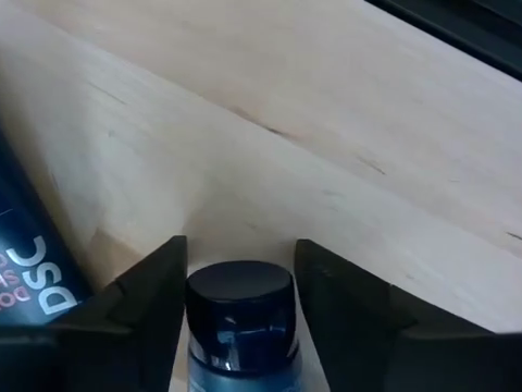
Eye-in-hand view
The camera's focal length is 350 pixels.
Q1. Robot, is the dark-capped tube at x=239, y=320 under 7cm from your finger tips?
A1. yes

